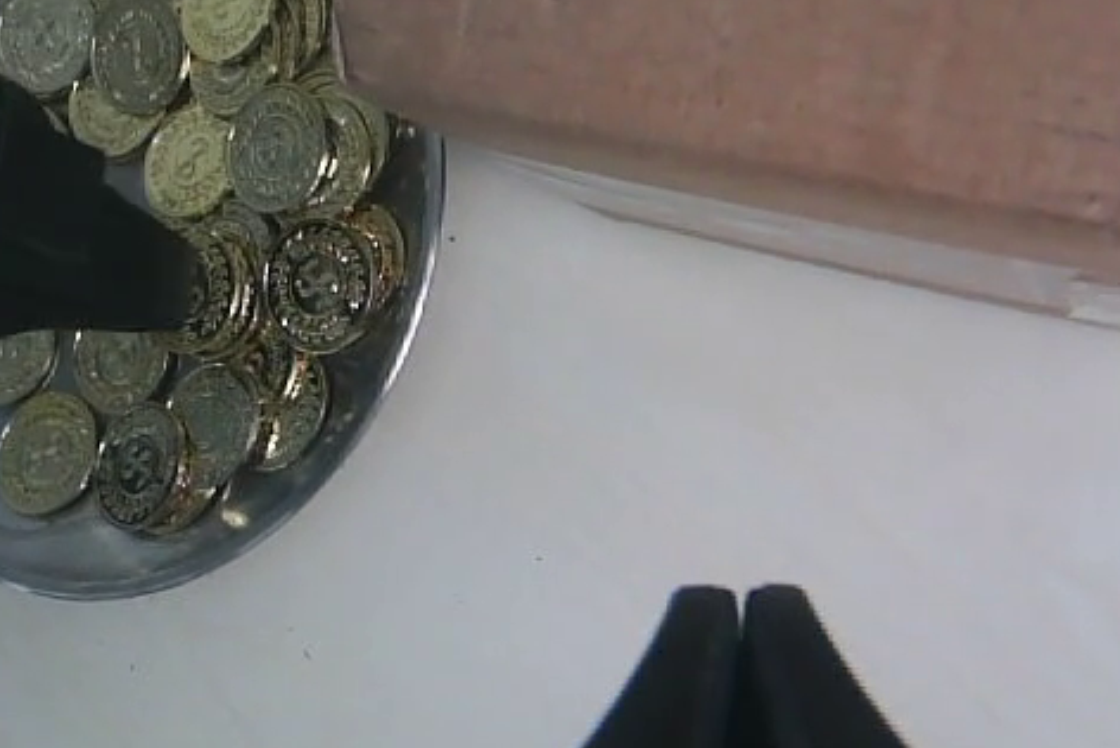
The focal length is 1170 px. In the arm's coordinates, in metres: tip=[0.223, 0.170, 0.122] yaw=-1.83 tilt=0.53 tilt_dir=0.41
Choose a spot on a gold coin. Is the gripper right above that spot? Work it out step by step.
Gold coin: at (186, 179)
Spot straight below the gripper: (940, 535)
Gap right in the picture ≈ -0.206 m
Gap up in the picture ≈ 0.085 m
Picture right, in the arm's axes = (cos(yaw), sin(yaw)) = (cos(-1.83), sin(-1.83)) = (-0.256, -0.967)
Picture up, in the arm's axes = (-sin(yaw), cos(yaw)) = (0.967, -0.256)
Move = gap right * picture right + gap up * picture up = -0.206 * (-0.256, -0.967) + 0.085 * (0.967, -0.256) = (0.135, 0.177) m
New position = tip + move = (0.223, 0.170) + (0.135, 0.177) = (0.358, 0.347) m
Length of the move = sqrt(0.135^2 + 0.177^2) = 0.223 m
Lined up (within 0.02 m)? 0.223 >= 0.02, so no
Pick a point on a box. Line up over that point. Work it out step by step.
Box: at (940, 55)
Spot straight below the gripper: (940, 535)
Gap right in the picture ≈ 0.016 m
Gap up in the picture ≈ 0.073 m
Picture right, in the arm's axes = (cos(yaw), sin(yaw)) = (cos(-1.83), sin(-1.83)) = (-0.256, -0.967)
Picture up, in the arm's axes = (-sin(yaw), cos(yaw)) = (0.967, -0.256)
Move = gap right * picture right + gap up * picture up = 0.016 * (-0.256, -0.967) + 0.073 * (0.967, -0.256) = (0.066, -0.034) m
New position = tip + move = (0.223, 0.170) + (0.066, -0.034) = (0.289, 0.136) m
Length of the move = sqrt(0.066^2 + (-0.034)^2) = 0.074 m
Lined up to begin with (within 0.02 m)? 0.074 >= 0.02, so no
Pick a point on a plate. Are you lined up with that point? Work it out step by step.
Plate: at (70, 554)
Spot straight below the gripper: (940, 535)
Gap right in the picture ≈ -0.228 m
Gap up in the picture ≈ -0.016 m
Picture right, in the arm's axes = (cos(yaw), sin(yaw)) = (cos(-1.83), sin(-1.83)) = (-0.256, -0.967)
Picture up, in the arm's axes = (-sin(yaw), cos(yaw)) = (0.967, -0.256)
Move = gap right * picture right + gap up * picture up = -0.228 * (-0.256, -0.967) + (-0.016) * (0.967, -0.256) = (0.043, 0.225) m
New position = tip + move = (0.223, 0.170) + (0.043, 0.225) = (0.266, 0.395) m
Length of the move = sqrt(0.043^2 + 0.225^2) = 0.229 m
Lined up (within 0.02 m)? 0.229 >= 0.02, so no
